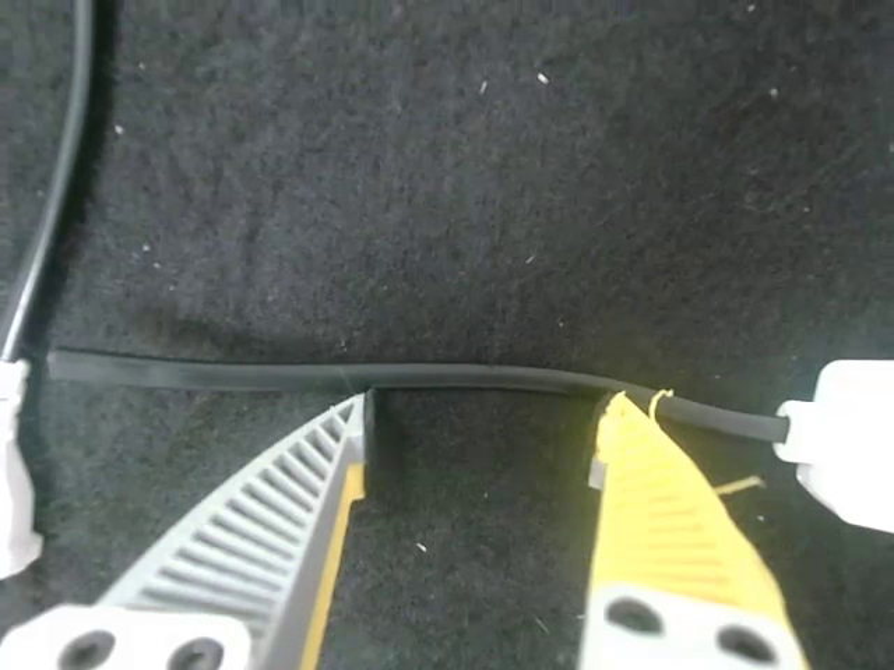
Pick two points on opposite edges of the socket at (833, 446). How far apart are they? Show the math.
Physical size ~ 2.7 cm
Endpoints: (833, 362), (833, 512)
Apparent size = 512 - 362 = 150 px
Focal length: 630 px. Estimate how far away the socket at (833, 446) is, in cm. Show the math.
Distance from the camera = focal length * physical size / apparent size = 630 * 2.7 / 150 = 11.3 cm
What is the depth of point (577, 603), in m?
0.132
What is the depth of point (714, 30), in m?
0.112
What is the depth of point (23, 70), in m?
0.107
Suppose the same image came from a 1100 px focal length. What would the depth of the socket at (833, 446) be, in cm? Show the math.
Distance from the camera = focal length * physical size / apparent size = 1100 * 2.7 / 150 = 19.8 cm
